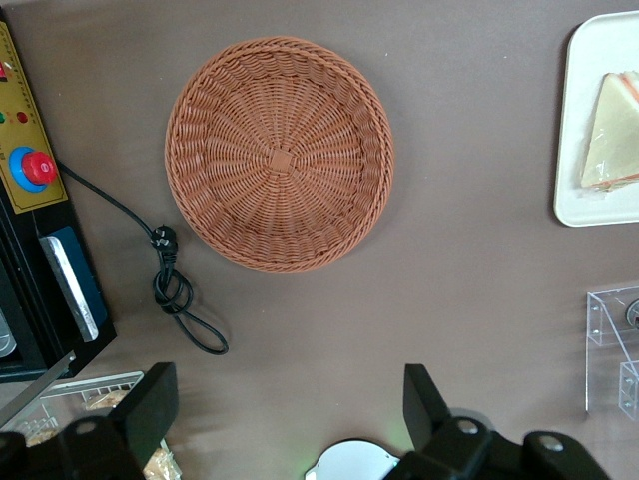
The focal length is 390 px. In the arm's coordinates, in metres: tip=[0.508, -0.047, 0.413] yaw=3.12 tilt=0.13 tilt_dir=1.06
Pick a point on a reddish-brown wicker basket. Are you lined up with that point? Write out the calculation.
Reddish-brown wicker basket: at (281, 160)
Going straight down, the gripper lands at: (328, 204)
Offset right in the image ≈ -0.064 m
Offset up in the image ≈ 0.062 m
Image right, in the arm's axes = (cos(yaw), sin(yaw)) = (cos(3.12), sin(3.12)) = (-1.000, 0.022)
Image up, in the arm's axes = (-sin(yaw), cos(yaw)) = (-0.022, -1.000)
Move = offset right × image right + offset up × image up = -0.064 × (-1.000, 0.022) + 0.062 × (-0.022, -1.000) = (0.063, -0.063) m
Target = tip + move = (0.508, -0.047) + (0.063, -0.063) = (0.571, -0.110) m
Distance to move = √(0.063² + (-0.063)²) = 0.089 m
Lined up (within 0.02 m)? 0.089 ≥ 0.02, so no
